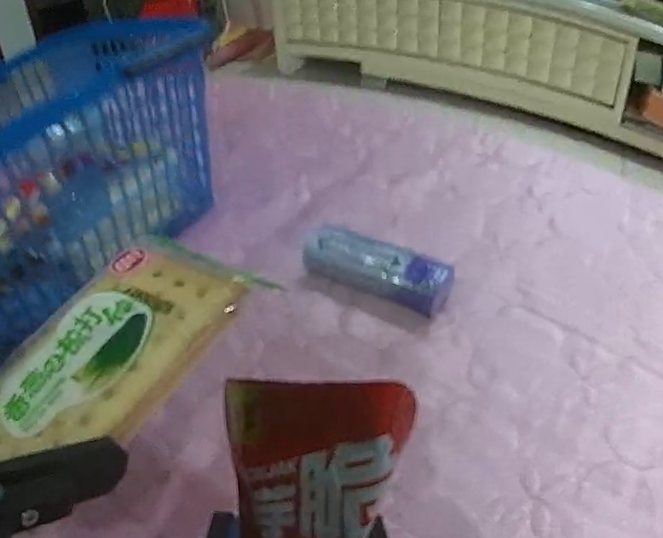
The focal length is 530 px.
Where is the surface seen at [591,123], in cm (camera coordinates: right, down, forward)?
(72.9, -45.2, 132.2)

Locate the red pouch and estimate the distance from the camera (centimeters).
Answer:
(318, 497), 9.2 centimeters

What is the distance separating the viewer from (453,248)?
310 millimetres

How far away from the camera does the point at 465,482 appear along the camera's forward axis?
19.6cm

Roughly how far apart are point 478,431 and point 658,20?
139.1 cm

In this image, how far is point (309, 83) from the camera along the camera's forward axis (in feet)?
5.362

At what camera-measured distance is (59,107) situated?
0.201 m

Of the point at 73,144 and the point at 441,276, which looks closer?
the point at 73,144

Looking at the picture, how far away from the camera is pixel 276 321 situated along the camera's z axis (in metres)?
0.268

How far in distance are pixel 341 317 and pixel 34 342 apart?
152 millimetres

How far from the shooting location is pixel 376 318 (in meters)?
0.267

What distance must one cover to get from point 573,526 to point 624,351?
11.0cm

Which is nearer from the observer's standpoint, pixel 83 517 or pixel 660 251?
pixel 83 517

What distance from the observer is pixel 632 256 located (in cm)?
30.8

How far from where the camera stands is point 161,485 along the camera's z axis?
19.7cm

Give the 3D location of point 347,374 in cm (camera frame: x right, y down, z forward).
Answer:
(0.7, 4.9, 24.0)

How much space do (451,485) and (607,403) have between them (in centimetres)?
9.4

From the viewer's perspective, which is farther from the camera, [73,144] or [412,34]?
[412,34]
